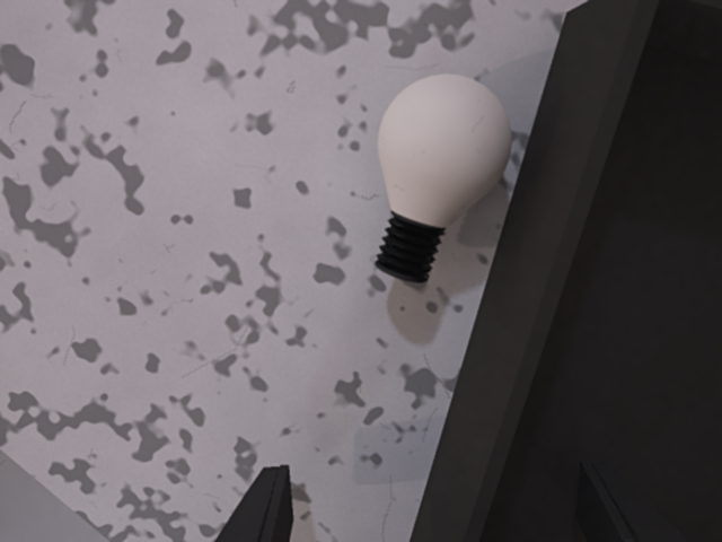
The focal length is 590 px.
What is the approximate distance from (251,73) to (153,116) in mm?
23

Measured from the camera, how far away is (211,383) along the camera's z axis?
0.465ft

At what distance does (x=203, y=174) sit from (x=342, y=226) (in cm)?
3.3

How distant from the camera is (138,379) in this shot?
0.142 meters

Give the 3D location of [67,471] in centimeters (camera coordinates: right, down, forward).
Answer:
(-7.4, 5.1, 14.9)

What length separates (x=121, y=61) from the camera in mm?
123

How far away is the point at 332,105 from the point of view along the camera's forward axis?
0.410 ft

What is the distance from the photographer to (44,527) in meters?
0.155

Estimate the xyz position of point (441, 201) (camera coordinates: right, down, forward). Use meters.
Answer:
(0.015, -0.013, 0.108)

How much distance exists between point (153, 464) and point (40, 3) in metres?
0.108

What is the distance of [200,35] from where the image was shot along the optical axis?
12.2 centimetres

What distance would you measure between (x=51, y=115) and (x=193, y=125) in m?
0.031

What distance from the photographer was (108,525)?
15.3 centimetres

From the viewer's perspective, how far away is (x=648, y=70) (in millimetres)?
119

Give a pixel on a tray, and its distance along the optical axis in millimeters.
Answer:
[616,299], 131 millimeters

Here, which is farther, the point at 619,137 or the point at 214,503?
the point at 214,503

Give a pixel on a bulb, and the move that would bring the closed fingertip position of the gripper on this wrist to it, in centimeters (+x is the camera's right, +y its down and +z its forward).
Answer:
(437, 165), offset (-0.3, -6.9, -3.4)
